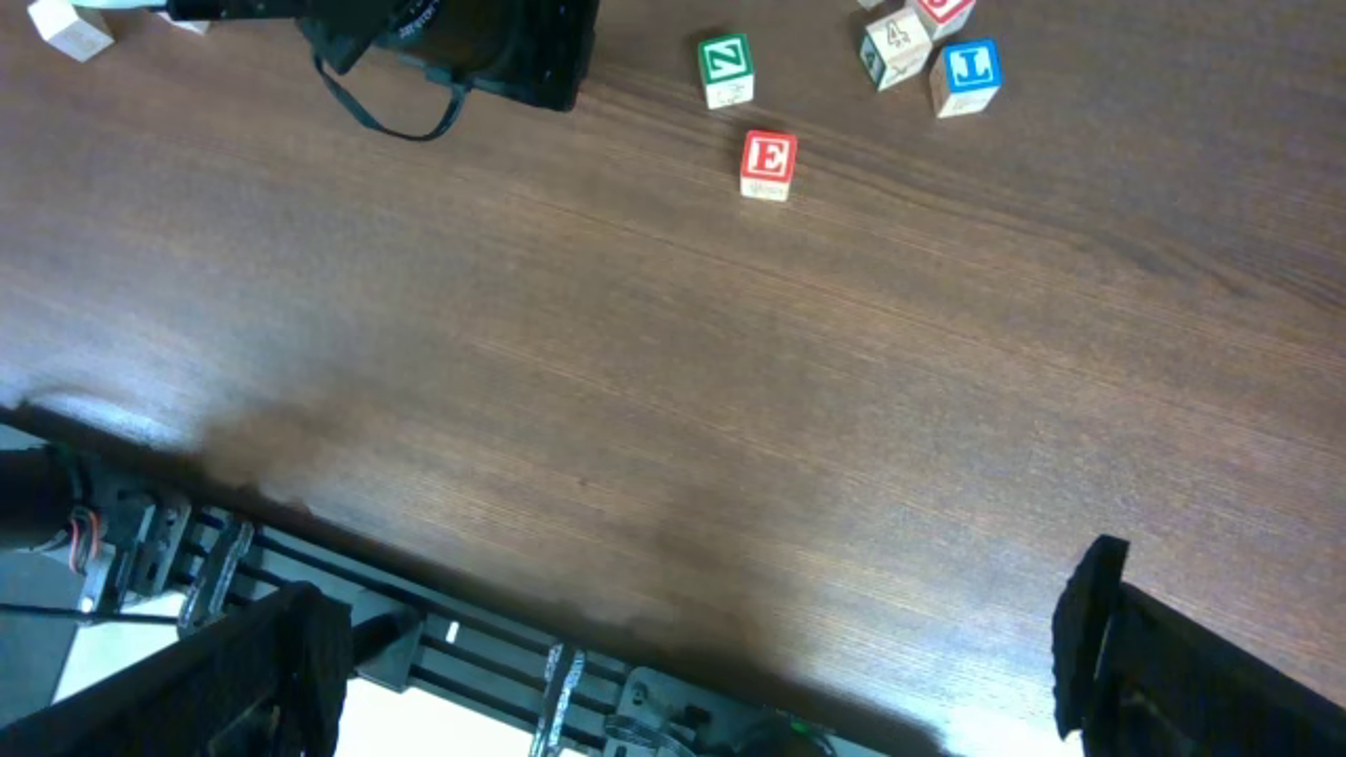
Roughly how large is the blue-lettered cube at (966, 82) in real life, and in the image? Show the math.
True size ~ 4.0 cm
Edge pixels: (961, 42), (970, 111)
Size in the image = sqrt((970 - 961)**2 + (111 - 42)**2) = 70 px
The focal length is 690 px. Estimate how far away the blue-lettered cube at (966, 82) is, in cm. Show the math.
Depth = focal length * true size / size in the image = 690 * 4.0 / 70 = 39.4 cm
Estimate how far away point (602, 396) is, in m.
0.438
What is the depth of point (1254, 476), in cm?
39.3
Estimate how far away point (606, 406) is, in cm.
43.7
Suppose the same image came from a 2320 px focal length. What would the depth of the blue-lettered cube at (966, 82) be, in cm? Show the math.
Depth = focal length * true size / size in the image = 2320 * 4.0 / 70 = 132.6 cm
